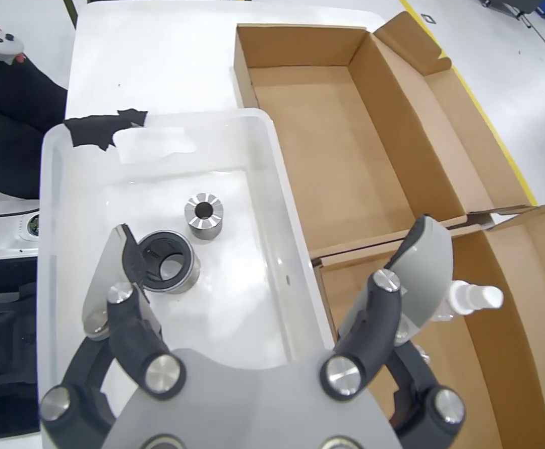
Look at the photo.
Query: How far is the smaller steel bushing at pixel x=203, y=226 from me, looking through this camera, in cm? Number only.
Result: 23.1
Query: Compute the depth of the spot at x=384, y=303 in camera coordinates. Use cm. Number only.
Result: 8.0
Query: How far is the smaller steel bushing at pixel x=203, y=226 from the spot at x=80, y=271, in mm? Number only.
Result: 130
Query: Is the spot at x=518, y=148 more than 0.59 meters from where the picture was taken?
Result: yes
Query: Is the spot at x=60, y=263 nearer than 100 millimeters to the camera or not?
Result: no
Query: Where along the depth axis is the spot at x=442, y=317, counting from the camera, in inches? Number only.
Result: 8.0
